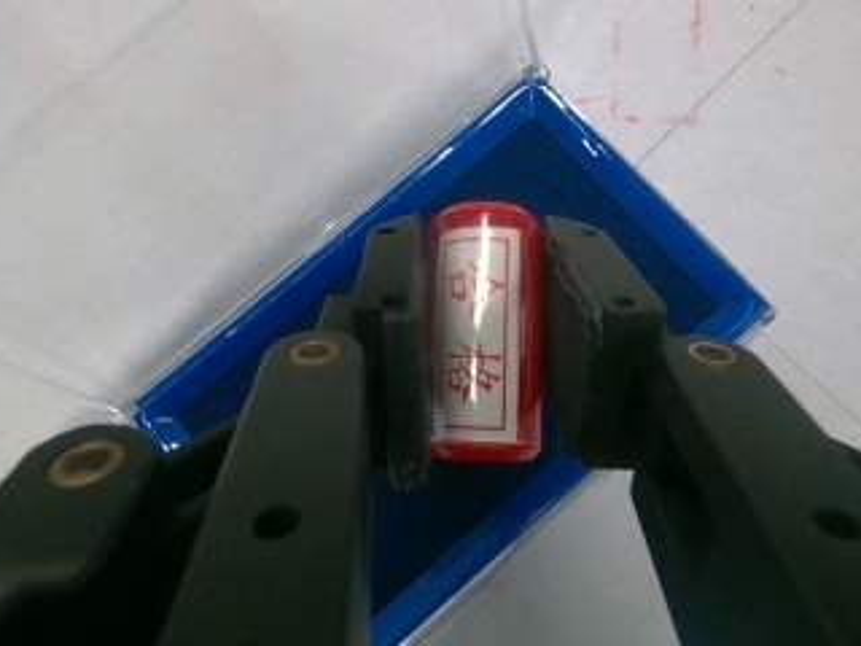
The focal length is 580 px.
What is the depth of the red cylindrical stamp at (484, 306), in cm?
10.3
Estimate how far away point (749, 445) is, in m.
0.063
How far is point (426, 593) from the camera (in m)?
0.131
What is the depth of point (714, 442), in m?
0.064
